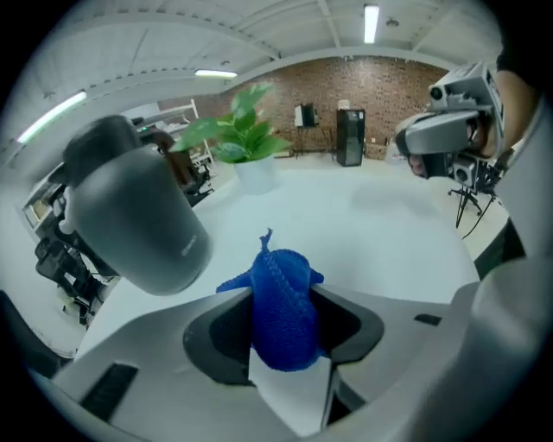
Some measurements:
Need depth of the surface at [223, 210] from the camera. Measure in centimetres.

Approx. 29 centimetres.

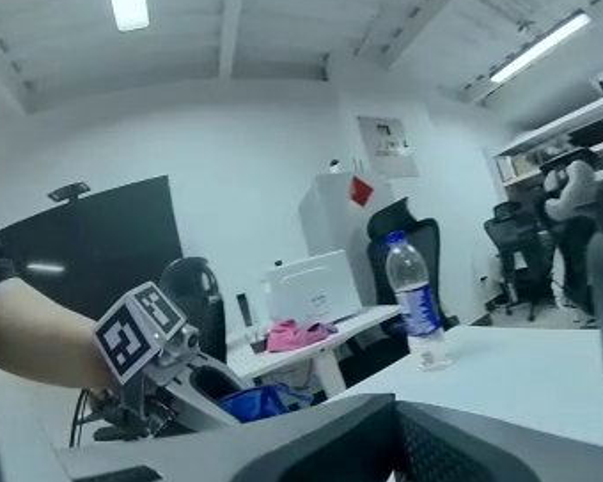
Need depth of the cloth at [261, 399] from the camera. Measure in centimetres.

Approx. 27 centimetres.

